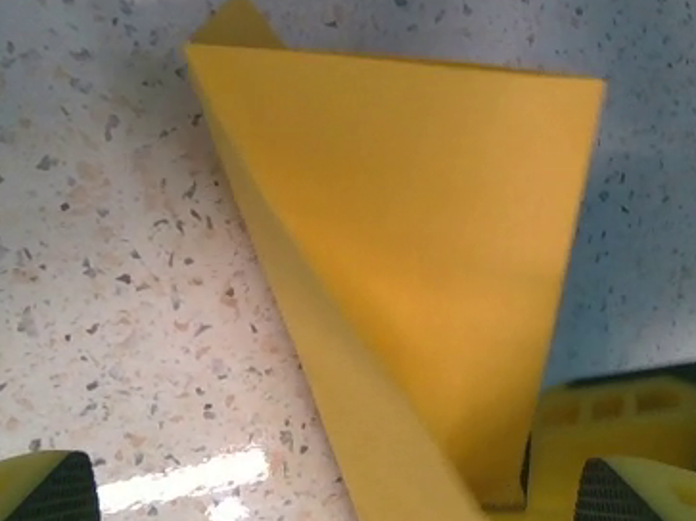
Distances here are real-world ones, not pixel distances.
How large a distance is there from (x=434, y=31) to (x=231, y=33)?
5.5 centimetres

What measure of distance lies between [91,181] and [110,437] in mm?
51

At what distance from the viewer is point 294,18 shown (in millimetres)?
156

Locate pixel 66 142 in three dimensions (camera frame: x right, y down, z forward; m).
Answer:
(-0.051, -0.022, 0.133)

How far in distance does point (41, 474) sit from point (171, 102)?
82 mm

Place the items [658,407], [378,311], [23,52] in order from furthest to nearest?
[658,407], [378,311], [23,52]

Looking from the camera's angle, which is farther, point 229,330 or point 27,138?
point 229,330

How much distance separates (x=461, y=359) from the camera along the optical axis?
156 millimetres

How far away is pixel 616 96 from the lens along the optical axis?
221 mm

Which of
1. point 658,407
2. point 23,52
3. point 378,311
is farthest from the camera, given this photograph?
point 658,407

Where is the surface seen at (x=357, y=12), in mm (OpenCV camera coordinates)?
(2, -56, 165)

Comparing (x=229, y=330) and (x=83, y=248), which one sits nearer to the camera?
(x=83, y=248)

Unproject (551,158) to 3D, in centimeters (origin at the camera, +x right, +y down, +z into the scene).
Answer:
(3.9, -2.0, 14.5)

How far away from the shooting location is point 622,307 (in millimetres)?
239

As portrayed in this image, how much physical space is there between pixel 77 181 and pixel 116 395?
0.043 m

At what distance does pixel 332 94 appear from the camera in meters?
0.133

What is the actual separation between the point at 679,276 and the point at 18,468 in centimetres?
22.8

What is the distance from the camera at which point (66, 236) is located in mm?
136

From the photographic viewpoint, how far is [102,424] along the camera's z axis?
5.77 inches

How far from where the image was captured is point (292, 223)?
140 mm

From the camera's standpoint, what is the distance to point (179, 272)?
0.150 m

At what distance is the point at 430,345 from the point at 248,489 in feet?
0.177

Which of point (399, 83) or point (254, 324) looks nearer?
point (399, 83)
